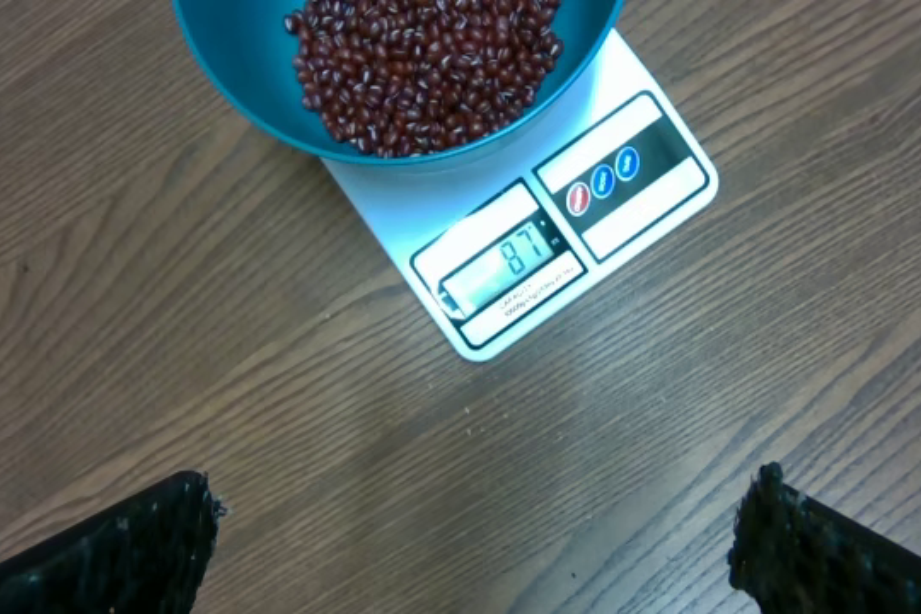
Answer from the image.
Which way the white scale at column 507, row 224 moves to reach the bowl at column 241, row 43, left or right in the image: left.
The display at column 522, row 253 is the target; the vertical direction the bowl at column 241, row 43 needs to travel in the image is down.
If the robot picked up the bowl at column 241, row 43, it would carry it to the display by moving it to the right in the frame.
The way the white scale at column 507, row 224 must go, vertically in the frame, to land at the bowl at column 241, row 43 is up.
